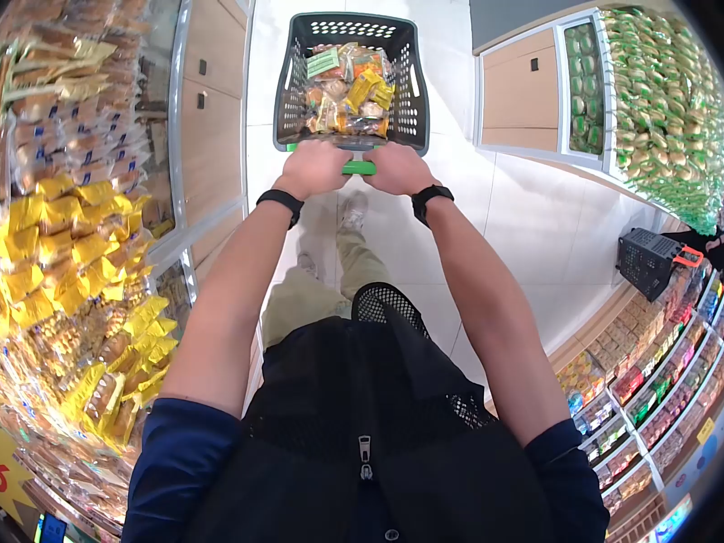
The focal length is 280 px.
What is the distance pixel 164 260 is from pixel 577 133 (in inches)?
45.50

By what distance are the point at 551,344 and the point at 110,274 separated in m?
2.404

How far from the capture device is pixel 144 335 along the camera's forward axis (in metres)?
0.425

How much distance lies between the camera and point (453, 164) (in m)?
1.223

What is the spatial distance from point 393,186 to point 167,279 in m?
0.574

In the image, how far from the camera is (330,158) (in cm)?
39.6

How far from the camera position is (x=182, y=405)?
0.535 feet

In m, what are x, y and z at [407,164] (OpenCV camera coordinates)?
(0.073, -0.165, 0.408)

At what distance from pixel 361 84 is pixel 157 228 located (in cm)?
77.4

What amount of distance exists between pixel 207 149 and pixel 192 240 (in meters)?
0.307

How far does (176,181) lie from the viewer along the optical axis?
1.842 ft

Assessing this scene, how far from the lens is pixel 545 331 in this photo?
1640mm

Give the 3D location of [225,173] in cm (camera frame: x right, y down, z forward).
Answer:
(-48.2, -35.2, 86.6)

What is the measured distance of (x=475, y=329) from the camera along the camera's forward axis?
0.293 meters

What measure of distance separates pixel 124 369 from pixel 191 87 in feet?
2.318

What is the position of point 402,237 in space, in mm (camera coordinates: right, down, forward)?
(174, -144, 1170)

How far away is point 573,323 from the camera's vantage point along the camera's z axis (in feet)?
5.483

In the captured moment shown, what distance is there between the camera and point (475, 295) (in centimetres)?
29.8
